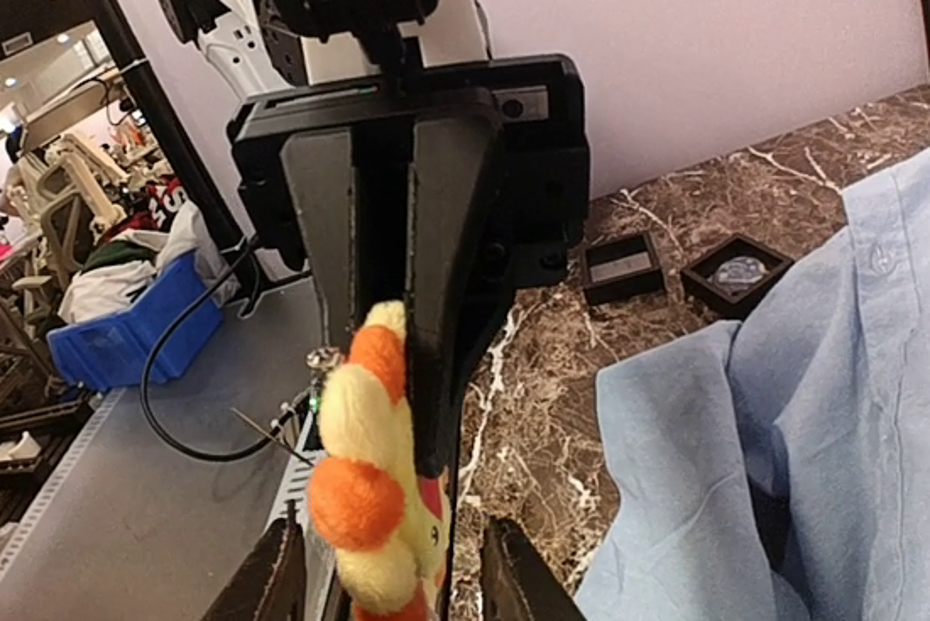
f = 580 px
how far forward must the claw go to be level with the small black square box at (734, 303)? Looks like 10.1 in.
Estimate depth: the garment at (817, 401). The garment at (817, 401) sits about 7.5 in away.
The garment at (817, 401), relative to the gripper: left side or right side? Right for the garment at (817, 401).
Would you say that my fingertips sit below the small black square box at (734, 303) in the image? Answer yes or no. Yes.
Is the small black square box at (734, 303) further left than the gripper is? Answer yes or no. No.
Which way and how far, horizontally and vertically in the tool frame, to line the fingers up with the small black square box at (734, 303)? It's 9.6 in right and 4.2 in down.
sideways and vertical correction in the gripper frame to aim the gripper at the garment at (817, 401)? Shift 6.9 in right and 2.0 in down.
